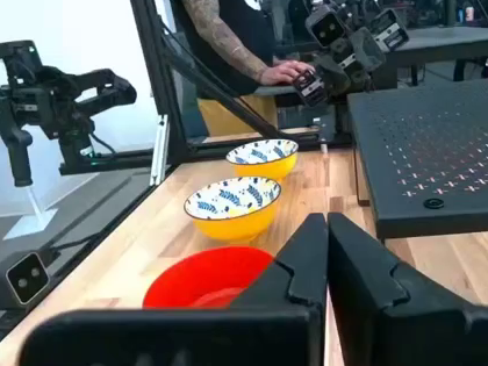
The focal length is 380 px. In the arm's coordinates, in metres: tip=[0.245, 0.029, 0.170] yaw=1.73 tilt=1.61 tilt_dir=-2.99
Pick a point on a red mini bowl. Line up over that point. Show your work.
Red mini bowl: pixel (201, 284)
Spot straight below the gripper: (343, 326)
Offset right in the picture ≈ -0.129 m
Offset up in the picture ≈ 0.220 m
Picture right, in the arm's axes = (cos(yaw), sin(yaw)) = (cos(1.73), sin(1.73)) = (-0.159, 0.987)
Picture up, in the arm's axes = (-sin(yaw), cos(yaw)) = (-0.987, -0.159)
Move = offset right × picture right + offset up × picture up = -0.129 × (-0.159, 0.987) + 0.220 × (-0.987, -0.159) = (-0.197, -0.162) m
Goal = tip + move = (0.245, 0.029) + (-0.197, -0.162) = (0.048, -0.133) m
Distance to move = √((-0.197)² + (-0.162)²) = 0.255 m
Already lined up (within 0.02 m)? 0.255 ≥ 0.02, so no
